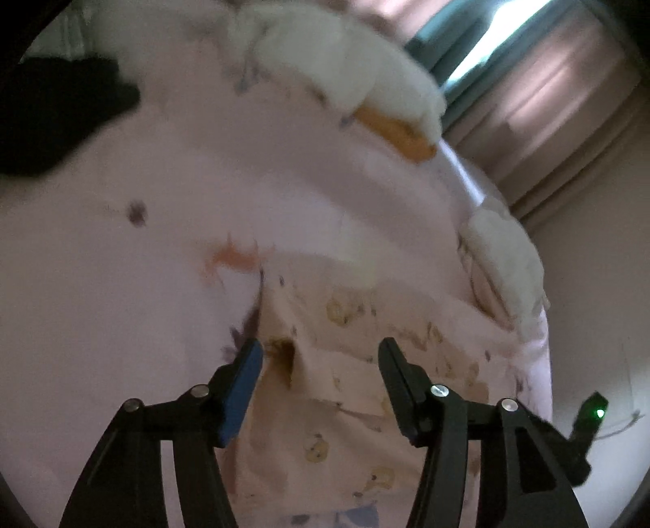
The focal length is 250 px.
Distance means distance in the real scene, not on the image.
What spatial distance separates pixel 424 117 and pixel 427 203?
236mm

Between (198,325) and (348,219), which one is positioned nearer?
(198,325)

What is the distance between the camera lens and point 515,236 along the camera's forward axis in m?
0.472

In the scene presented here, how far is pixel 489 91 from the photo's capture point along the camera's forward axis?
706mm

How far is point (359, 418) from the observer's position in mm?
224

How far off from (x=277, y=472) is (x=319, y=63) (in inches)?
21.67

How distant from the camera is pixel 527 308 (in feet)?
1.432

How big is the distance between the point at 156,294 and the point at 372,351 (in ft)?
0.785

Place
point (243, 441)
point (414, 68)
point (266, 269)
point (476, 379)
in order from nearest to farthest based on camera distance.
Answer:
1. point (243, 441)
2. point (266, 269)
3. point (476, 379)
4. point (414, 68)

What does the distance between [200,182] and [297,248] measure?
0.514ft

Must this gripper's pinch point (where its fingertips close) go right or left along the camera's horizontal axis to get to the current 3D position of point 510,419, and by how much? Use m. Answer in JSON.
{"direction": "right", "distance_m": 0.062}

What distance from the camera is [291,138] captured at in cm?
37.3

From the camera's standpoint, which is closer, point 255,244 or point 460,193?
point 255,244

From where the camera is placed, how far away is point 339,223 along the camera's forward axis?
1.197 feet

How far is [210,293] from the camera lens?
0.229m

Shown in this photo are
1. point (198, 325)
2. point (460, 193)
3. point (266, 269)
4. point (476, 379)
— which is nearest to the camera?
point (198, 325)

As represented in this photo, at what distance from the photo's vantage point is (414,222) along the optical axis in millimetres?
425

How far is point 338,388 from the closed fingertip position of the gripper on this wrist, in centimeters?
12.2

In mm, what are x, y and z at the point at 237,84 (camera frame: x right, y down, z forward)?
(-158, -347, 335)

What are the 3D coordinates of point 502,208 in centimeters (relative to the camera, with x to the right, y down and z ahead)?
(45.2, -17.5, 50.7)

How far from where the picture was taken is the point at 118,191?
0.691 feet

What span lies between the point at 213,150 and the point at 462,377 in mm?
519

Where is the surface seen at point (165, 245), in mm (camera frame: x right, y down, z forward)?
(-166, -32, 222)

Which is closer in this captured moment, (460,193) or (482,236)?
(482,236)

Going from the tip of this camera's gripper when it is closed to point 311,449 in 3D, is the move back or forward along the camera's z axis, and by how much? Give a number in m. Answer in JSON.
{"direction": "forward", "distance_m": 0.059}

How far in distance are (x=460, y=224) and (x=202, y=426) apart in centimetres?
54.5

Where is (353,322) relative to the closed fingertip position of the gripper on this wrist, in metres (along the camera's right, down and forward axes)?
(0.034, 0.019, 0.160)
